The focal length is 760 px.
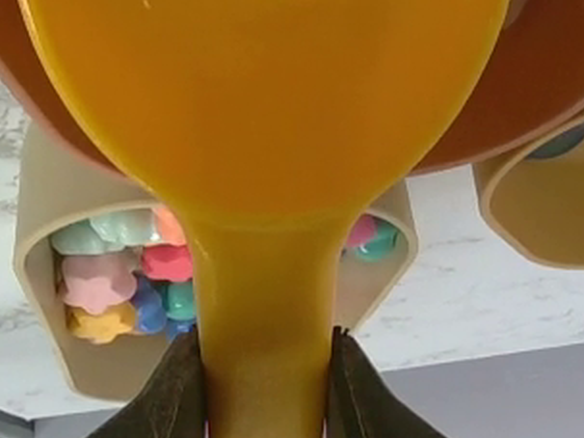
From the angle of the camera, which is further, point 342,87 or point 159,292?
point 159,292

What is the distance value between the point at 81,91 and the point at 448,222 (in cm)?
21.7

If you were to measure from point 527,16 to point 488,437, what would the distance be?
0.436m

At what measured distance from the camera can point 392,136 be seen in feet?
0.313

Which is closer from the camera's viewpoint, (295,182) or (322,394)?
(295,182)

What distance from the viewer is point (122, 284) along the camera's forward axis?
23.1 centimetres

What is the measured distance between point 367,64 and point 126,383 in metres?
0.227

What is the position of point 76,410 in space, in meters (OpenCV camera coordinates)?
(-0.149, 0.132, 0.513)

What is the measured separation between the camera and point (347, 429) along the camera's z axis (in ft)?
0.316

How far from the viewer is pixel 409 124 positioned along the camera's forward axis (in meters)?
0.095

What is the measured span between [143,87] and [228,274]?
31 millimetres

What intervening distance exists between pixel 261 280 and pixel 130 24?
0.041 m

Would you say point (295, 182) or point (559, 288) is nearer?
point (295, 182)

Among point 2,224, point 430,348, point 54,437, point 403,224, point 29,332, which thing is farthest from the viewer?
point 54,437

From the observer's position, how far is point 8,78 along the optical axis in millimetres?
117

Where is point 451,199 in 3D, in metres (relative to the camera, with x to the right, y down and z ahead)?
(0.057, -0.007, 0.271)

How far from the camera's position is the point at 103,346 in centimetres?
28.1

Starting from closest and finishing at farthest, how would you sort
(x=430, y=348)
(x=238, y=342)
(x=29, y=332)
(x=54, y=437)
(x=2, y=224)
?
(x=238, y=342) → (x=2, y=224) → (x=29, y=332) → (x=430, y=348) → (x=54, y=437)

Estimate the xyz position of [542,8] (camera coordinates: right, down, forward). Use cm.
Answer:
(4.7, -3.9, 14.3)

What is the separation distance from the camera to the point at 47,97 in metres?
0.125

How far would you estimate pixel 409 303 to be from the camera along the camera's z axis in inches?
14.59

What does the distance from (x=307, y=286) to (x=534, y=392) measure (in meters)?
0.468

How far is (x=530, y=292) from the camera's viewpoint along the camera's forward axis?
37.3cm
